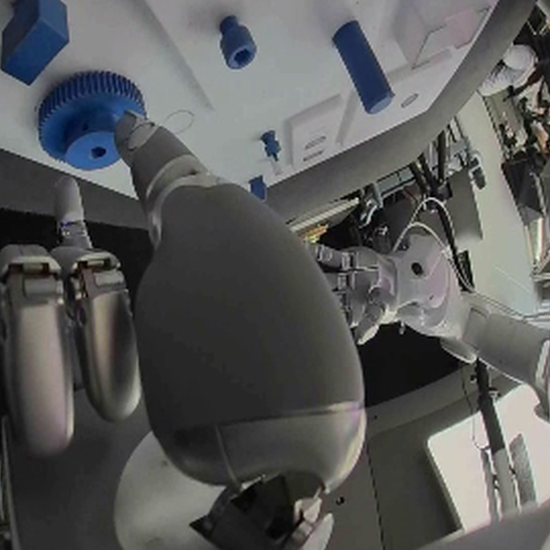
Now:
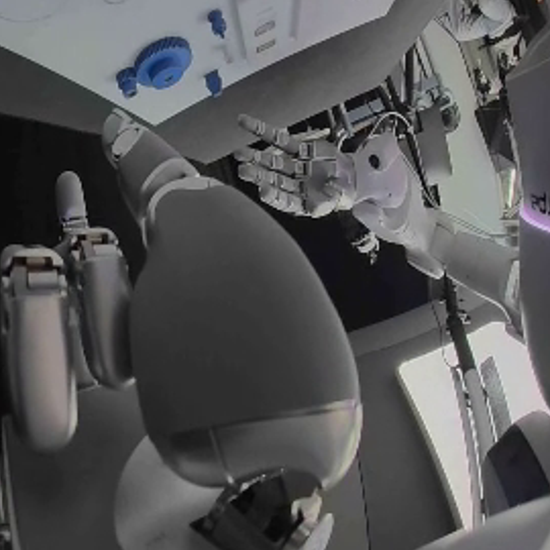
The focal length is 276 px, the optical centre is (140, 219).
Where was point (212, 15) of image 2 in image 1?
[266, 136]
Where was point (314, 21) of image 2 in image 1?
[362, 130]
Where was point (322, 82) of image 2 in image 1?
[359, 170]
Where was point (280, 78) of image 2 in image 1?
[320, 174]
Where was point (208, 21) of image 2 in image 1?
[261, 141]
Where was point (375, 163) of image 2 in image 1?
[418, 271]
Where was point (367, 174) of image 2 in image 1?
[410, 280]
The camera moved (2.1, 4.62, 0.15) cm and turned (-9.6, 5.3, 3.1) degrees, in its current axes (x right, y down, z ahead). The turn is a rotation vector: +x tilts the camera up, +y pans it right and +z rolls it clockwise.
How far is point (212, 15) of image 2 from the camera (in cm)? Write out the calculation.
Same point in image 1: (266, 136)
Lens distortion: too large to triangulate
Depth by eye ≈ 21.5 cm
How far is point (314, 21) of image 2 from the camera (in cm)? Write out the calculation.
Same point in image 1: (362, 130)
Lens distortion: too large to triangulate
Depth by eye ≈ 24.8 cm
